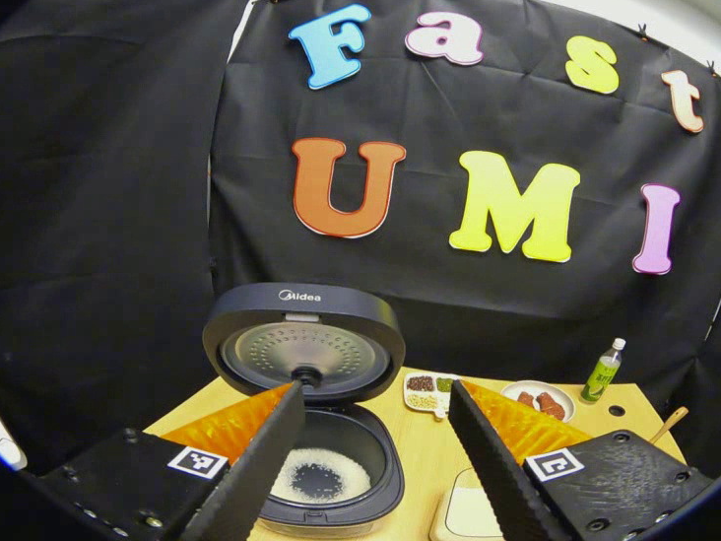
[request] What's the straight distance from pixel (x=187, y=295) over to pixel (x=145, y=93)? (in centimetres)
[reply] 66 cm.
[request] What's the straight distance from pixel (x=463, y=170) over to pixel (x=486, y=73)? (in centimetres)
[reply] 31 cm.
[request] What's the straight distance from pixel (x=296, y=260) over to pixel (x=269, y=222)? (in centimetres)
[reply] 14 cm.
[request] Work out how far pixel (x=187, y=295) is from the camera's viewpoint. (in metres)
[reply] 0.83 m.
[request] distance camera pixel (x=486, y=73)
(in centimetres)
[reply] 60 cm.
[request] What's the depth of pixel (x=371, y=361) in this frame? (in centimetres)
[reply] 35 cm.
